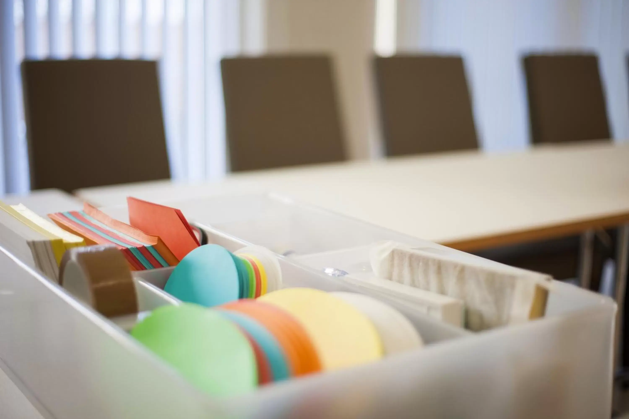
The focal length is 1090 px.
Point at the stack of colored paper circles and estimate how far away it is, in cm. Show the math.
Pixel: (274, 336)
Edge pixels: (133, 336), (412, 326)
Apparent size = √((412 − 133)² + (336 − 326)²) = 279 px
Actual size ≈ 30.5 cm
Depth = focal length × actual size ÷ apparent size = 1090 × 30.5 ÷ 279 = 119.2 cm
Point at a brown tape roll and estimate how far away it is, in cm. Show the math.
Pixel: (99, 279)
Edge pixels: (65, 252), (137, 309)
Apparent size = √((137 − 65)² + (309 − 252)²) = 92 px
Actual size ≈ 11.0 cm
Depth = focal length × actual size ÷ apparent size = 1090 × 11.0 ÷ 92 = 130.3 cm
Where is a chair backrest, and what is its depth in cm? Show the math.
Pixel: (94, 122)
Edge pixels: (24, 106), (165, 140)
Apparent size = √((165 − 24)² + (140 − 106)²) = 145 px
Actual size ≈ 45.4 cm
Depth = focal length × actual size ÷ apparent size = 1090 × 45.4 ÷ 145 = 341.3 cm
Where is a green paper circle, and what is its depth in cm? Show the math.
Pixel: (201, 348)
Edge pixels: (146, 318), (256, 380)
Apparent size = √((256 − 146)² + (380 − 318)²) = 126 px
Actual size ≈ 13.4 cm
Depth = focal length × actual size ÷ apparent size = 1090 × 13.4 ÷ 126 = 115.9 cm
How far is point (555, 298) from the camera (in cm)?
128.4
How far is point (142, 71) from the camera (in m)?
3.549
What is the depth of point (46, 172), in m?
3.312
